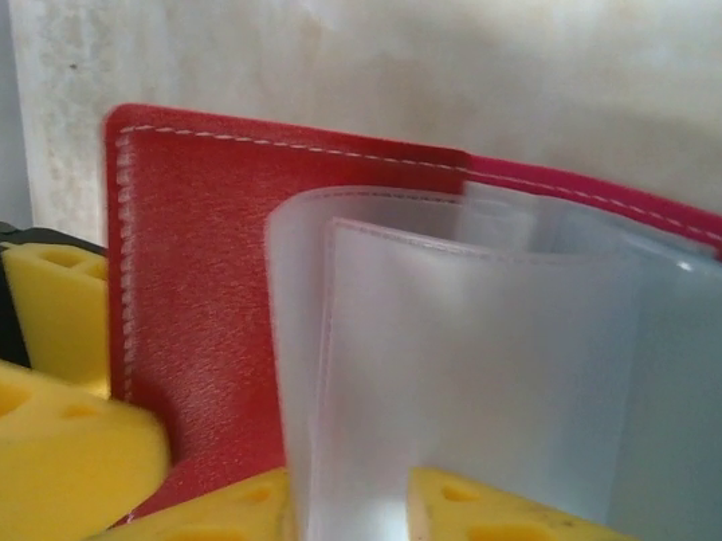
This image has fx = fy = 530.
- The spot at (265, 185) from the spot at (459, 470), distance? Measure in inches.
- About 2.5 in.
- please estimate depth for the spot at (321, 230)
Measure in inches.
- Close to 3.8 in.
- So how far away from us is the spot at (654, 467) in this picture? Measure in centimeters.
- About 8.0 cm.
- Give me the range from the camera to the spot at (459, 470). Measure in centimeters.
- Looks like 9.1 cm.
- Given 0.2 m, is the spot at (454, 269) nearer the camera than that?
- yep
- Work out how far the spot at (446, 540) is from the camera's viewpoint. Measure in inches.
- The depth is 2.6 in.
